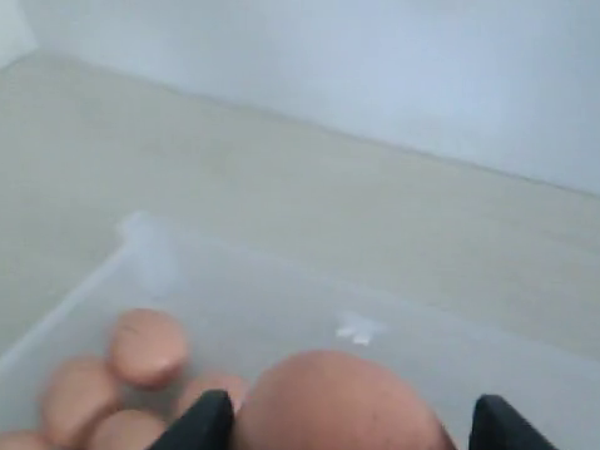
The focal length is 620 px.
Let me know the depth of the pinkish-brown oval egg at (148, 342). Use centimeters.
36.8 cm
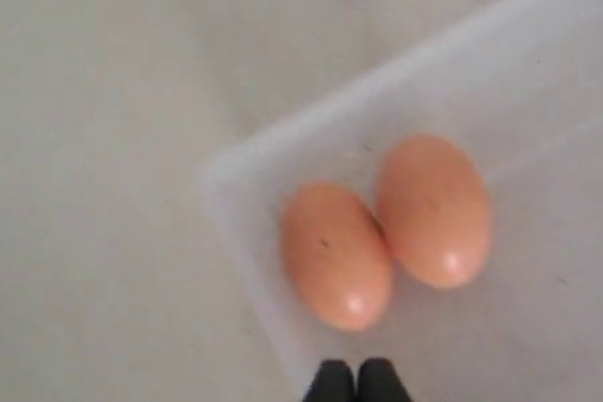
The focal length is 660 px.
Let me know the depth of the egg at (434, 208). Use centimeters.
24.1 cm
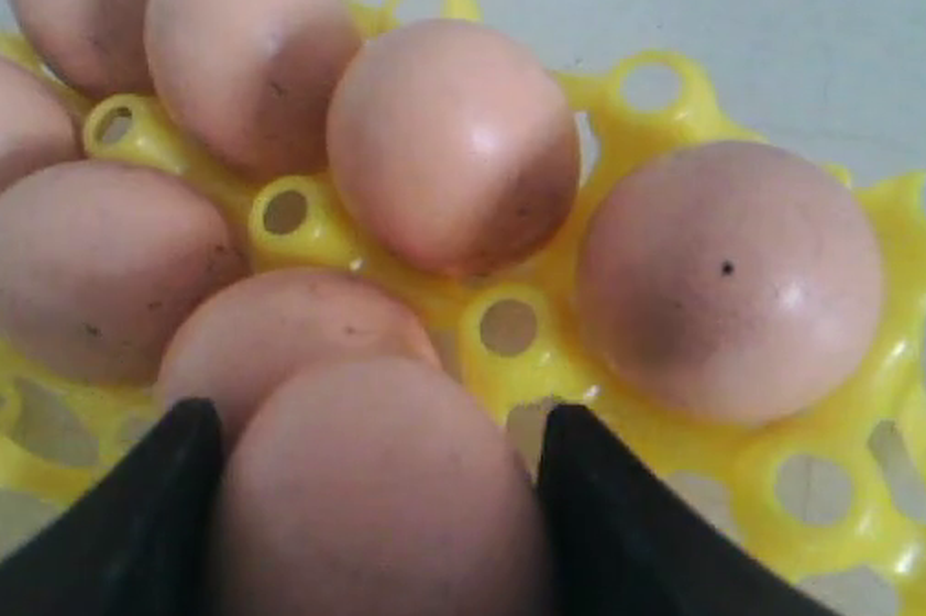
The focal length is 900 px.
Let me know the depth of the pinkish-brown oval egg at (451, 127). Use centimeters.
14.2 cm
